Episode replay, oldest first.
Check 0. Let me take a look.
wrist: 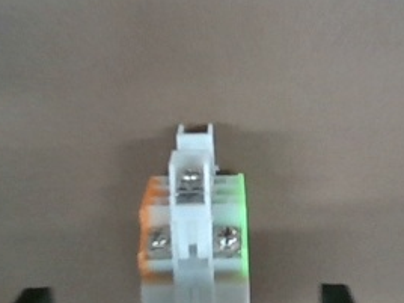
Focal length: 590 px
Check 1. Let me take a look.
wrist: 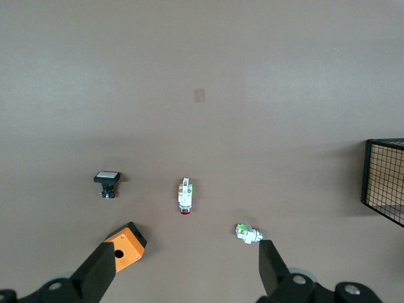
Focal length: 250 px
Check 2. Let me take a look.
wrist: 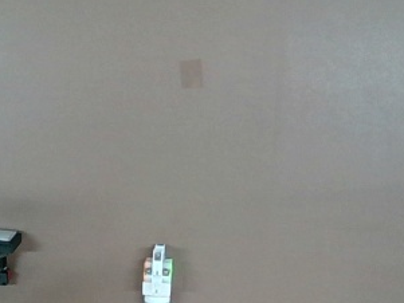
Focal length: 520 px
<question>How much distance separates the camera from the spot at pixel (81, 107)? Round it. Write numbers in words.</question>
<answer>twenty-two inches</answer>
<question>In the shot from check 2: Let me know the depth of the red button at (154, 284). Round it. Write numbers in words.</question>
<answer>twenty-one inches</answer>
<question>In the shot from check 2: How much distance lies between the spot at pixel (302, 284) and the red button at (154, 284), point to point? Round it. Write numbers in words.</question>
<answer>seven inches</answer>
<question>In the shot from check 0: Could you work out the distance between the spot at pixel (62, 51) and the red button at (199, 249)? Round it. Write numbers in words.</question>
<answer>three inches</answer>
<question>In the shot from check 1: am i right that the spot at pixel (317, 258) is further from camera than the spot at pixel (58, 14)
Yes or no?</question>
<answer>yes</answer>
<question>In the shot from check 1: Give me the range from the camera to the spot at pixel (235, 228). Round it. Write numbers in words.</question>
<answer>twenty-four inches</answer>
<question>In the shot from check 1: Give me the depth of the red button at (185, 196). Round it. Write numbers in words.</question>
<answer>twenty-two inches</answer>
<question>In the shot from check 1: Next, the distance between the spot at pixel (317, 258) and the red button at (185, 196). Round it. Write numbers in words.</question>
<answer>fifteen inches</answer>
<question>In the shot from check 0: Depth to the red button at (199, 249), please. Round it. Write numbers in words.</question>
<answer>six inches</answer>
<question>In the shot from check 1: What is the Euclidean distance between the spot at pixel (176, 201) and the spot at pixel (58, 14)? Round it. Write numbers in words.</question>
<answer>nineteen inches</answer>
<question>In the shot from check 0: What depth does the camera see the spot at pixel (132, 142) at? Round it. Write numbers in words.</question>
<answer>seven inches</answer>
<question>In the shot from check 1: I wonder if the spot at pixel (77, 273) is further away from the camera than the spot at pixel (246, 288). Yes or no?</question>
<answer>no</answer>
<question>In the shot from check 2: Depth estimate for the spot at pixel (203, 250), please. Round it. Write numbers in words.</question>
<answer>twenty-three inches</answer>
